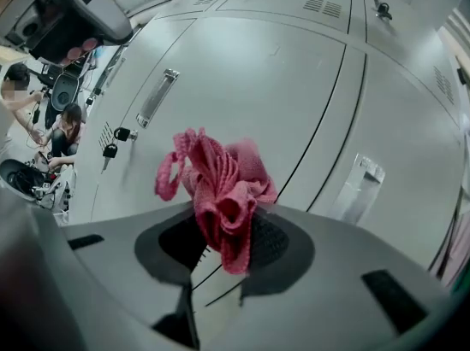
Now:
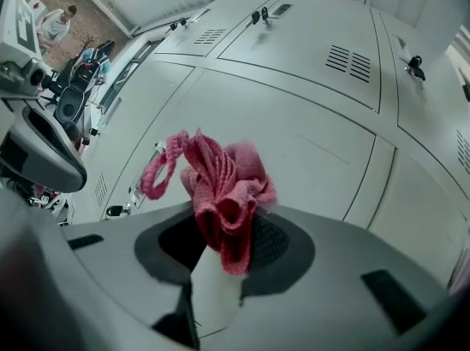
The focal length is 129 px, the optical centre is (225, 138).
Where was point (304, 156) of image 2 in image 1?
[288, 54]
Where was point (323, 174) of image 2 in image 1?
[304, 64]
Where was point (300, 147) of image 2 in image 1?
[284, 49]
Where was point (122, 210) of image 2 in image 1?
[130, 135]
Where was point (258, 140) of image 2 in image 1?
[252, 49]
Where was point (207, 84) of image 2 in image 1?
[208, 26]
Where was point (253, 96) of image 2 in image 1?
[246, 26]
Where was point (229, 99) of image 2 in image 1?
[227, 31]
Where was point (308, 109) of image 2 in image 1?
[288, 30]
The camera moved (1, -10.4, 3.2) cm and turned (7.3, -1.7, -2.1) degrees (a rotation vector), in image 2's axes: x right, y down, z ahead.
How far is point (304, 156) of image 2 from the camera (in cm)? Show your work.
In image 1: (288, 54)
Lens distortion: too large to triangulate
Estimated depth ≈ 11.6 cm
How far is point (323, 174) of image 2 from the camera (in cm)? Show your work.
In image 1: (304, 64)
Lens distortion: too large to triangulate
Estimated depth ≈ 10.4 cm
